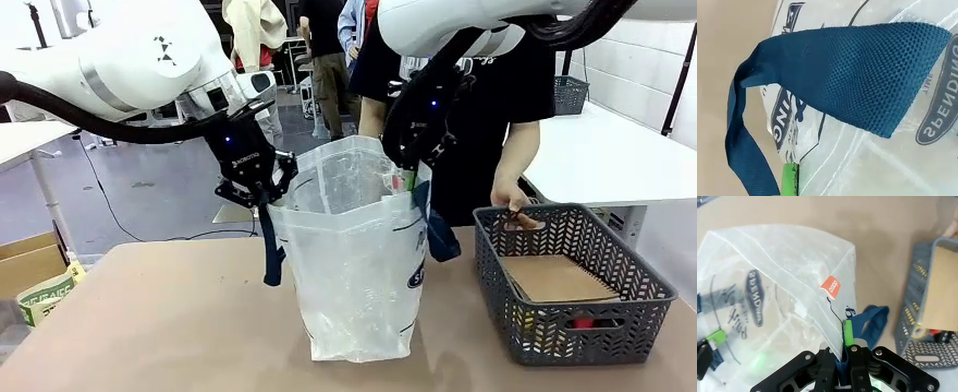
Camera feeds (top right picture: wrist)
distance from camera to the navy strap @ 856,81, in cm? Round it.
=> 9cm
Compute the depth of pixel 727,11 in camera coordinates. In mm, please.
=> 322mm
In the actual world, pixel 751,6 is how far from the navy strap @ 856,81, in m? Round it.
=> 0.28m
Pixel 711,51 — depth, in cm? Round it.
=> 33cm
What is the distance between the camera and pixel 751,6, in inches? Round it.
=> 13in
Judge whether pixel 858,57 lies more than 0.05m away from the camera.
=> Yes
